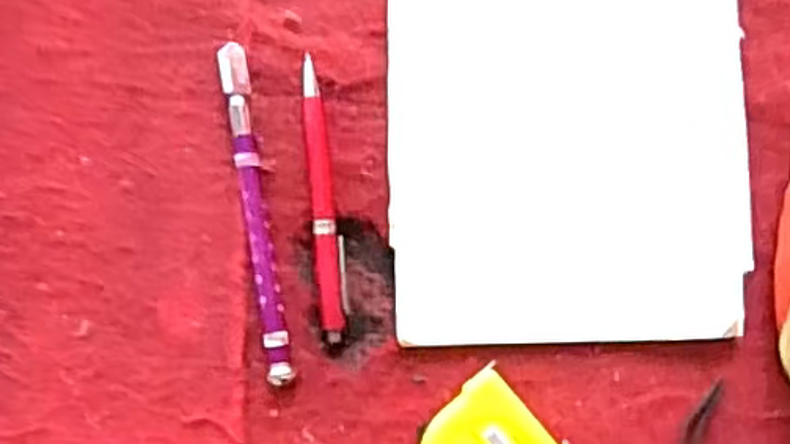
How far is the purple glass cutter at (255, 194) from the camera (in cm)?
46.7
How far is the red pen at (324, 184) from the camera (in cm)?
46.7
